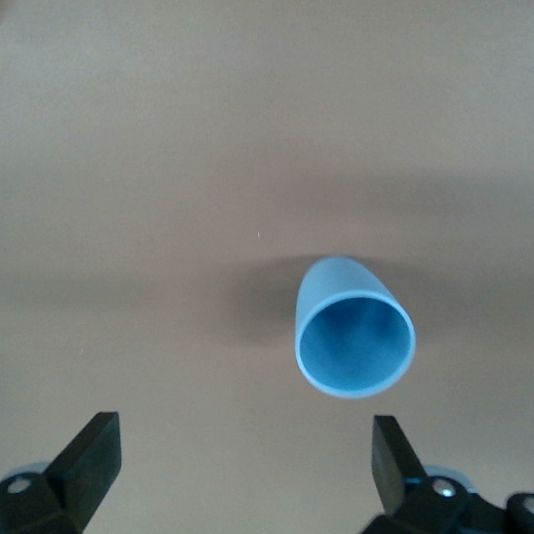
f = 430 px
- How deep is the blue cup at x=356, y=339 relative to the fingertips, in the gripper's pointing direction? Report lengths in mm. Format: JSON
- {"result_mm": 180}
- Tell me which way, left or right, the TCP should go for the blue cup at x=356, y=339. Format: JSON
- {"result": "right"}
